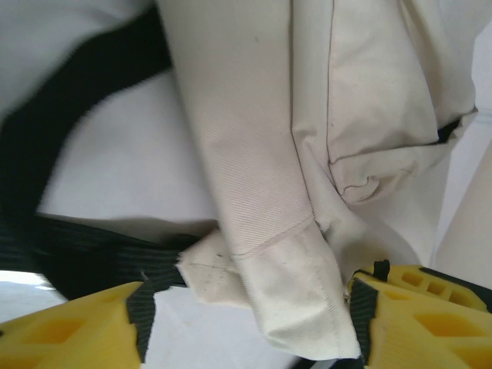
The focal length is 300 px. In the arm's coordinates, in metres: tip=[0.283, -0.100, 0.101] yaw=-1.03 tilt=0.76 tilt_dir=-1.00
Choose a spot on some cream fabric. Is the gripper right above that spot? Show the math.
Cream fabric: pixel (280, 123)
Where the gripper would land: (133, 204)
Offset right in the picture ≈ 0.069 m
Offset up in the picture ≈ 0.035 m
Picture right, in the arm's axes = (cos(yaw), sin(yaw)) = (cos(-1.03), sin(-1.03)) = (0.515, -0.857)
Picture up, in the arm's axes = (-sin(yaw), cos(yaw)) = (0.857, 0.515)
Move = offset right * picture right + offset up * picture up = 0.069 * (0.515, -0.857) + 0.035 * (0.857, 0.515) = (0.066, -0.041) m
Goal = tip + move = (0.283, -0.100) + (0.066, -0.041) = (0.349, -0.141) m
Length of the move = sqrt(0.066^2 + (-0.041)^2) = 0.078 m
Lined up (within 0.02 m)? 0.078 >= 0.02, so no
